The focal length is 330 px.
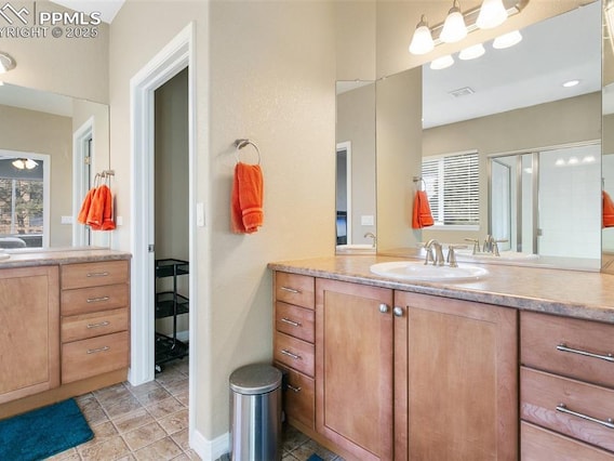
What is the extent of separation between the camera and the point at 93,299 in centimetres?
223

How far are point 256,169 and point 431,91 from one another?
1.14m

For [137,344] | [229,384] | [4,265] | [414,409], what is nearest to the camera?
[414,409]

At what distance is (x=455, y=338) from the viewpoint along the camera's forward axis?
3.68 ft

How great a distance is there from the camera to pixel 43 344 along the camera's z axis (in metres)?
2.03

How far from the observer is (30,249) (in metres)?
2.38

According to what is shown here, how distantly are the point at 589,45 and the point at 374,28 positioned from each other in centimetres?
120

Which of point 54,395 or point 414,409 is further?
point 54,395

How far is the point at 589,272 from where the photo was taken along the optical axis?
1.44 metres

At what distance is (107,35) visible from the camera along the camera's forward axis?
9.02 feet

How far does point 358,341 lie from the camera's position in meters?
1.42

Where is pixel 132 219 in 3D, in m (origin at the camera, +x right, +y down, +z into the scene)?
(-1.22, -0.08, 2.34)

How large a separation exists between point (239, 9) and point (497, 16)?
127cm

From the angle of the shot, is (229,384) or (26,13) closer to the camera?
(229,384)

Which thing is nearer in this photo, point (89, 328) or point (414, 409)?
point (414, 409)

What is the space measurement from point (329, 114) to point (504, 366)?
170cm

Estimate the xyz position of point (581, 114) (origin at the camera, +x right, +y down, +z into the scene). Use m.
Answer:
(1.23, -0.52, 1.48)

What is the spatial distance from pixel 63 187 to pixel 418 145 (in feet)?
8.36

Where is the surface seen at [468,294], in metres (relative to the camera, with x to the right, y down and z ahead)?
(0.52, 0.21, 1.07)

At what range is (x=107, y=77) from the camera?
2.72 meters

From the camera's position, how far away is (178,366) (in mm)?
2681

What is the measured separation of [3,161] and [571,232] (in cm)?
336

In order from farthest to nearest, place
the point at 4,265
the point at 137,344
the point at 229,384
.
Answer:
1. the point at 137,344
2. the point at 4,265
3. the point at 229,384
